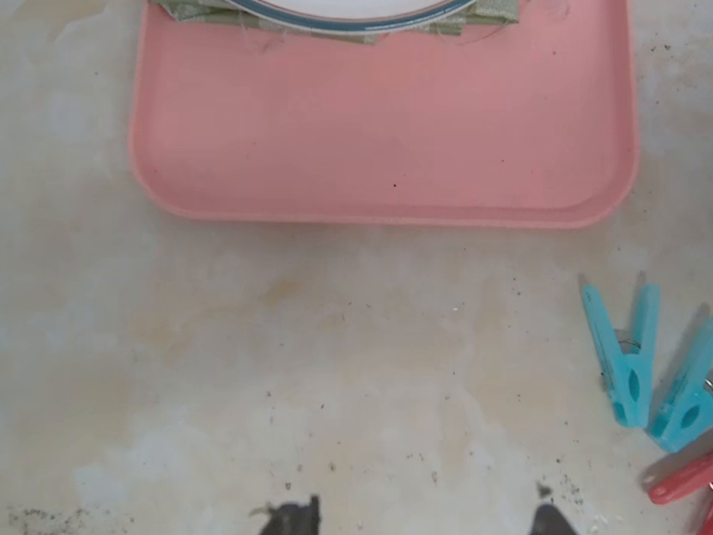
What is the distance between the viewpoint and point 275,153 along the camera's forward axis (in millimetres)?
227

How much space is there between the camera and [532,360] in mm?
212

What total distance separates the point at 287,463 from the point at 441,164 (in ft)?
0.436

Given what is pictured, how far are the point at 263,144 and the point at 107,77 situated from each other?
7.8 centimetres

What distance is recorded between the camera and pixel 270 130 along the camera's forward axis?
0.750 feet

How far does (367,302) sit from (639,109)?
15.0 cm

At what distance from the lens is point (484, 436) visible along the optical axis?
0.210 metres

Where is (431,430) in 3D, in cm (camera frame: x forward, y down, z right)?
(21.1, 6.1, 3.2)

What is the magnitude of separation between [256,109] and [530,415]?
170mm

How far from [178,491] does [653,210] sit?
0.227 metres

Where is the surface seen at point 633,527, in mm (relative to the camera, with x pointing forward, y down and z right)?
(202, 96, 111)

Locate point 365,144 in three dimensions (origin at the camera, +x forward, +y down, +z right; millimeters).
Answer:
(225, -51, 5)

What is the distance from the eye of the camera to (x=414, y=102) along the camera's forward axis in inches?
8.89

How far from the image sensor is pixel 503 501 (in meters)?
0.207

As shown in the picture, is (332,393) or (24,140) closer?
(332,393)

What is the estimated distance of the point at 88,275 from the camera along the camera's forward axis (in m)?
0.227

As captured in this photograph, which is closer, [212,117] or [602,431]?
[602,431]

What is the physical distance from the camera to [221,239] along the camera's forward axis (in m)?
0.226

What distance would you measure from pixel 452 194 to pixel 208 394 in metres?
0.128

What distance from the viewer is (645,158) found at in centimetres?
21.8
